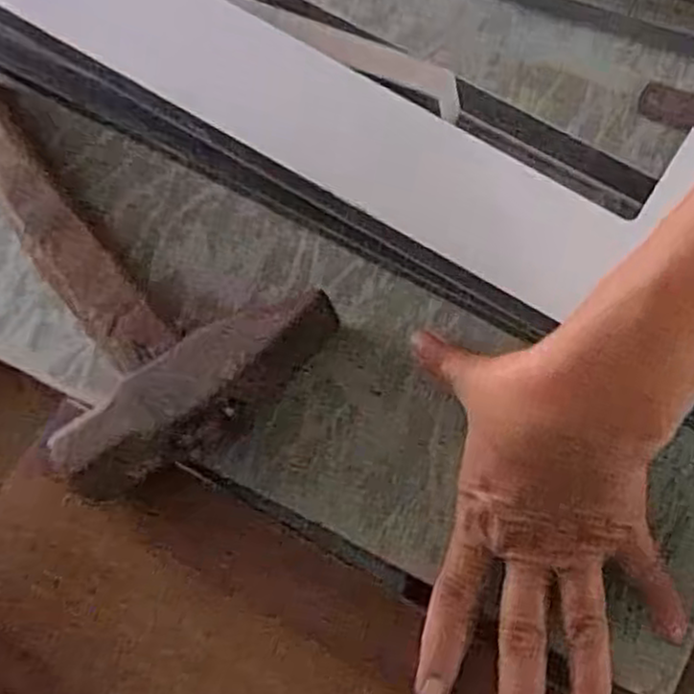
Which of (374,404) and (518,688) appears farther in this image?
(374,404)

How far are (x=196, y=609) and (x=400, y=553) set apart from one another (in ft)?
0.290

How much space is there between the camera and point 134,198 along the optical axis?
0.409m

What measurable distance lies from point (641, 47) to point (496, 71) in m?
0.075

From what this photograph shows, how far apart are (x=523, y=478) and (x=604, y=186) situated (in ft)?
0.541

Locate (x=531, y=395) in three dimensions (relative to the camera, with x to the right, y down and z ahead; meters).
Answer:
(0.064, 0.017, 0.256)

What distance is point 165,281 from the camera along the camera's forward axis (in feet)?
1.293

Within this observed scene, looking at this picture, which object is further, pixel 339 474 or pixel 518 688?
pixel 339 474

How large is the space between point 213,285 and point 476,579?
18.9 centimetres

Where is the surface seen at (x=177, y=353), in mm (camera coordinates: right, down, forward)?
(-68, 3, 343)

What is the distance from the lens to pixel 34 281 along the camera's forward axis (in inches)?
16.17

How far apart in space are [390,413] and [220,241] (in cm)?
12.2

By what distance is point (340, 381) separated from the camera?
359 millimetres

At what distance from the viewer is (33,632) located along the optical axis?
1.177 feet

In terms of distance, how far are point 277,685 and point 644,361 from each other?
20.8 cm

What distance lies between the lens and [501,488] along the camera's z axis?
278 mm

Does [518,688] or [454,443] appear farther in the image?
[454,443]

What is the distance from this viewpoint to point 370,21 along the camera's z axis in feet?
1.360

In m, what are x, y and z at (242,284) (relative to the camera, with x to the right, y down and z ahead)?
(-0.047, -0.030, 0.386)

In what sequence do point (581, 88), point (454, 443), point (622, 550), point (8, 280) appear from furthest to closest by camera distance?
point (8, 280) → point (581, 88) → point (454, 443) → point (622, 550)

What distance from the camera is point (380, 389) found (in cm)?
35.5

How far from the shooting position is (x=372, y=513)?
342 millimetres

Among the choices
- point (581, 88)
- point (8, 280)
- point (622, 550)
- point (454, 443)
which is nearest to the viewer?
point (622, 550)
